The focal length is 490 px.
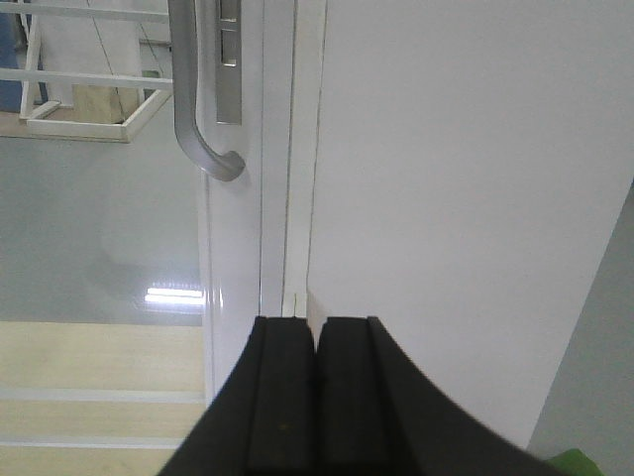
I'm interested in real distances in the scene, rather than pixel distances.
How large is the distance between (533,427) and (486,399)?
0.118 meters

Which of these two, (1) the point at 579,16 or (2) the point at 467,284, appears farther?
(2) the point at 467,284

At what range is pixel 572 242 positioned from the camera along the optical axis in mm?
643

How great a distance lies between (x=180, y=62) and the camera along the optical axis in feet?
1.494

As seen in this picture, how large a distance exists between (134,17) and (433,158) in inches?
14.14

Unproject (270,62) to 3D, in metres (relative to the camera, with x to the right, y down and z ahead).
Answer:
(-0.046, -0.164, 0.505)

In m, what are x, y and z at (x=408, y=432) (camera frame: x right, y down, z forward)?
(0.014, 0.031, 0.071)

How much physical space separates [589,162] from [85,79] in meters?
0.582

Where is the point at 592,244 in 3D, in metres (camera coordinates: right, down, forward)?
(0.365, 0.031, 0.646)

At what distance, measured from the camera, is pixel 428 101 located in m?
0.548

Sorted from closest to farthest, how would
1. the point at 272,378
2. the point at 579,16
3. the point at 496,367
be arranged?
the point at 272,378
the point at 579,16
the point at 496,367

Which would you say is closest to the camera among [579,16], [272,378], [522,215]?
[272,378]

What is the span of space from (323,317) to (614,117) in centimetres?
43.6

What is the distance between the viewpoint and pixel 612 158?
0.589m

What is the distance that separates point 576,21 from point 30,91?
58.0 cm

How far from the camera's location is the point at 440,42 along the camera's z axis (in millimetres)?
519

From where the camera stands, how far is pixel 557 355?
2.414ft

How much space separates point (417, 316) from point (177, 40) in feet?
1.547

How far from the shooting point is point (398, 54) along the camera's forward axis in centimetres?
52.2

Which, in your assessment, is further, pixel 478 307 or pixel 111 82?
pixel 478 307

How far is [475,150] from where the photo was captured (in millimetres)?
578

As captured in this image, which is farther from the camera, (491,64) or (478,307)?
(478,307)

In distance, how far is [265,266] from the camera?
2.059 feet
